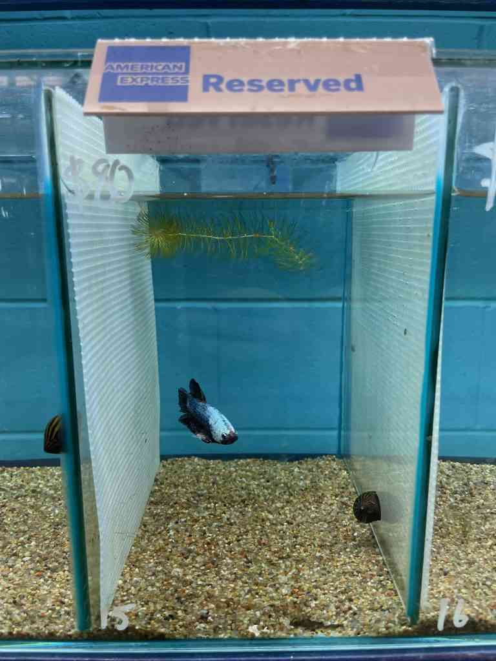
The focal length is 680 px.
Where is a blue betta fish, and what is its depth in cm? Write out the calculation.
Position in the image: (204, 417)
Endpoints: (179, 388), (228, 444)
Apparent span = sqrt((228 - 179)**2 + (444 - 388)**2) = 74 px
Real span ~ 4.6 cm
Distance from the camera = focal length * real span / apparent span = 680 * 4.6 / 74 = 42.3 cm
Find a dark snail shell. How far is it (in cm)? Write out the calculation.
Position in the image: (53, 436)
Endpoints: (51, 453), (56, 415)
Apparent span = sqrt((56 - 51)**2 + (453 - 415)**2) = 38 px
Real span ~ 2.1 cm
Distance from the camera = focal length * real span / apparent span = 680 * 2.1 / 38 = 37.6 cm
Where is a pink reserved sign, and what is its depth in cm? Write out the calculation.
Position in the image: (261, 94)
Endpoints: (86, 97), (438, 91)
Apparent span = sqrt((438 - 86)**2 + (97 - 91)**2) = 352 px
Real span ~ 15.5 cm
Distance from the camera = focal length * real span / apparent span = 680 * 15.5 / 352 = 29.9 cm
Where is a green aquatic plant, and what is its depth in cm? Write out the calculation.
Position in the image: (221, 239)
Endpoints: (132, 229), (313, 255)
Apparent span = sqrt((313 - 132)**2 + (255 - 229)**2) = 183 px
Real span ~ 12.5 cm
Distance from the camera = focal length * real span / apparent span = 680 * 12.5 / 183 = 46.4 cm
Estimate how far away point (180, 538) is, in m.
0.435
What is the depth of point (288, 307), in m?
0.516
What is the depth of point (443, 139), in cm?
31.2
